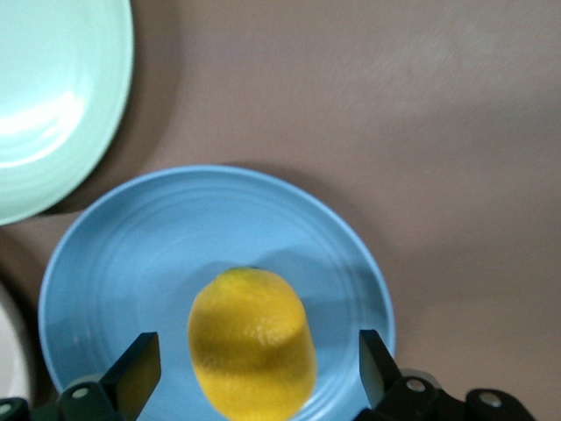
1. If someone looks at a mirrored copy of this photo, which side, right or left, should they search for the pale mint-green plate at (53, 96)?
right
2. In a left-to-right mirrored copy of this picture, which half holds the part of the blue plate at (132, 273): right or left?
right
